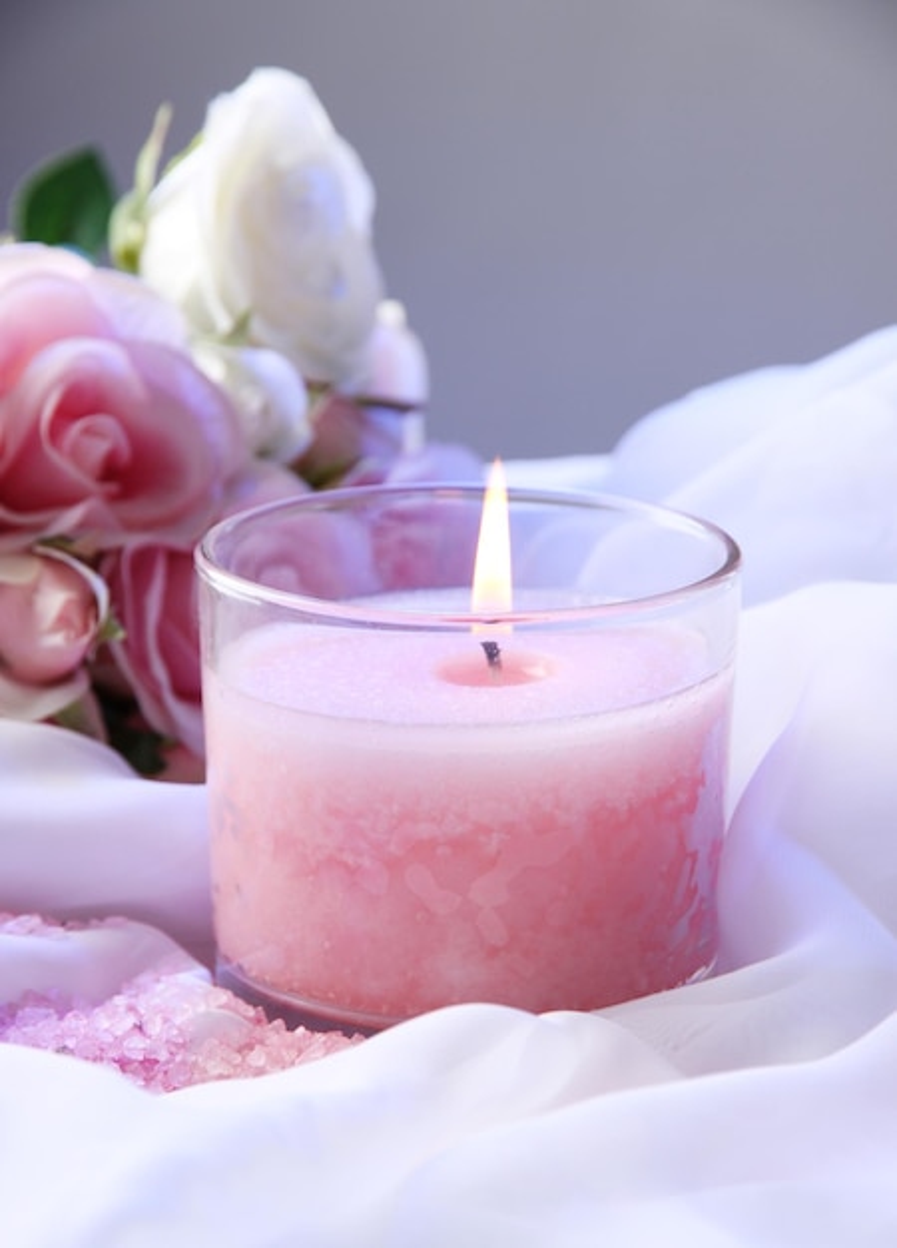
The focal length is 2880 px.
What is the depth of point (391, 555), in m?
0.51
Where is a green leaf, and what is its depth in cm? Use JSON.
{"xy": [66, 204], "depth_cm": 62.7}
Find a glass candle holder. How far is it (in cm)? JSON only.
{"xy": [465, 750], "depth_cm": 43.2}
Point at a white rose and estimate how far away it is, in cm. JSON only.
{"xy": [268, 230], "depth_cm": 59.8}
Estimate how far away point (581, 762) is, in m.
0.43
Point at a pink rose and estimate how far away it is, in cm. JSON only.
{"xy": [158, 636], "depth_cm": 54.7}
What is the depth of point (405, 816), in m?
0.43
